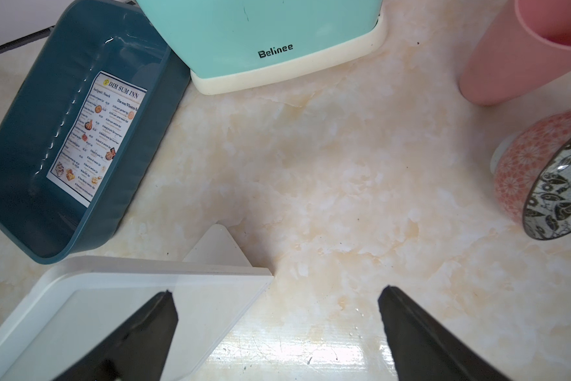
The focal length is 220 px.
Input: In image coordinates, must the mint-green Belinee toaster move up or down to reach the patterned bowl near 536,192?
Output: Down
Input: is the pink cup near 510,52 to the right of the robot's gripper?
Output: Yes
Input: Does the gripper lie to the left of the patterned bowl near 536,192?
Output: Yes
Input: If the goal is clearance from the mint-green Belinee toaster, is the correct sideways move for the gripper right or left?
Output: Right
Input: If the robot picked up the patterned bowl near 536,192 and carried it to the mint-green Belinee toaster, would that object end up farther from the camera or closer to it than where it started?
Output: Farther
